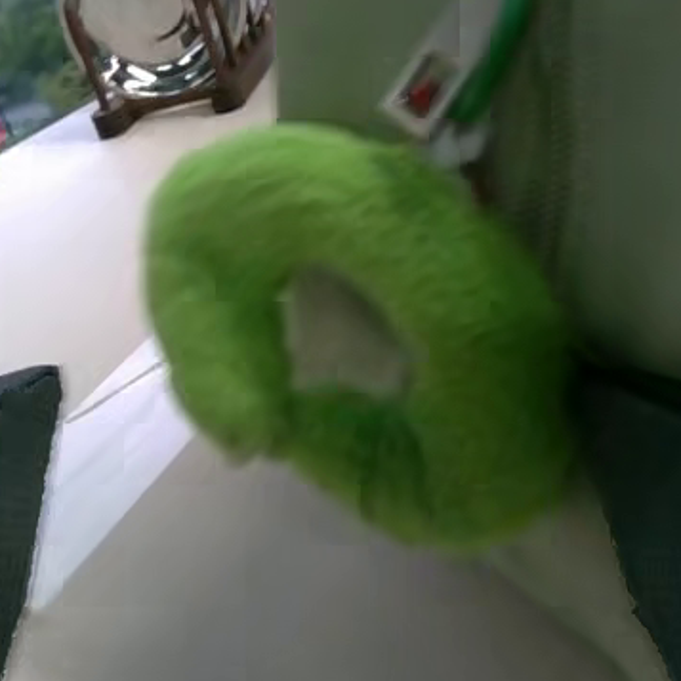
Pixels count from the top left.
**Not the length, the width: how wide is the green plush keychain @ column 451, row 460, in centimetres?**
6.6 cm.

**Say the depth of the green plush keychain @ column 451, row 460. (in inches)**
3.8 in.

